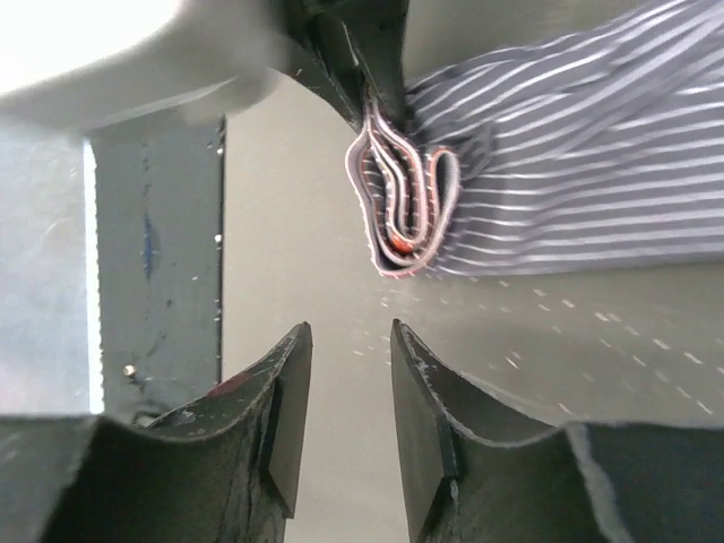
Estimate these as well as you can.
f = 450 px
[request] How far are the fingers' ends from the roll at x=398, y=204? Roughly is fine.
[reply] The Euclidean distance from the gripper fingertips to the roll at x=398, y=204 is 7 centimeters.
